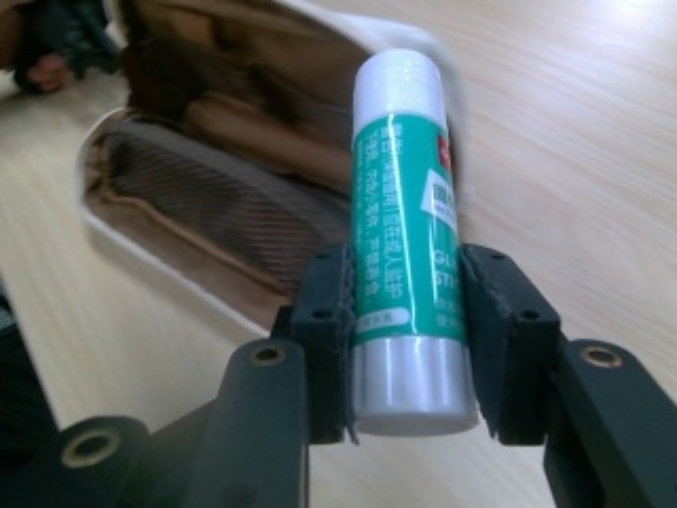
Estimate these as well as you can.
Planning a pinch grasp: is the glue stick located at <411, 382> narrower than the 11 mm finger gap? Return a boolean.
false
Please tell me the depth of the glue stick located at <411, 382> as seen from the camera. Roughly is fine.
81 mm
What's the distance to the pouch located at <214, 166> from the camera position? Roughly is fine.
221 mm
